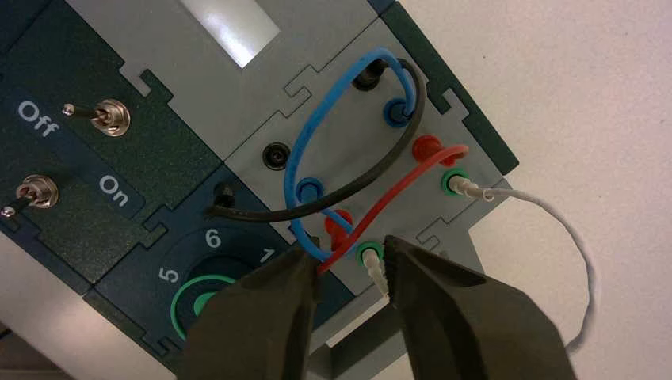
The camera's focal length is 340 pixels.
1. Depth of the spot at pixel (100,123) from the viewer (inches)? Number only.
5.9
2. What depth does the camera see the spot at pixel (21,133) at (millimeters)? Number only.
157
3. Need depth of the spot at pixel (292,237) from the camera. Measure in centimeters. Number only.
17.3
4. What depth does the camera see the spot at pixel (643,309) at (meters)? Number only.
0.288
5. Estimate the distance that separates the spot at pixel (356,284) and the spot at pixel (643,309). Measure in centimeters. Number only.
28.3
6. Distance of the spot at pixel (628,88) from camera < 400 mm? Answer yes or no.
Yes.
